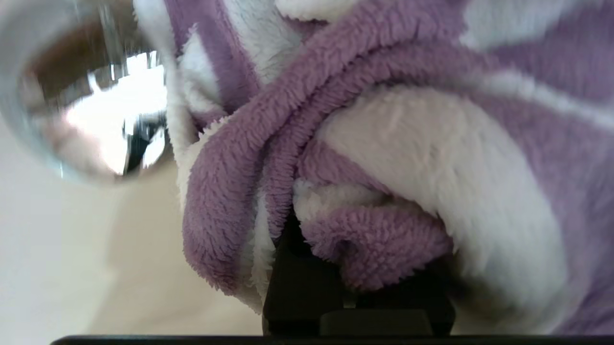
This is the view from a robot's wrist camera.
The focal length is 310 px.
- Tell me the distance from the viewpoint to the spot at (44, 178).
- Approximately 0.156 meters
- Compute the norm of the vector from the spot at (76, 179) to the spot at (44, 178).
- Approximately 0.016 meters
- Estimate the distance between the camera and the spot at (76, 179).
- Approximately 0.156 meters
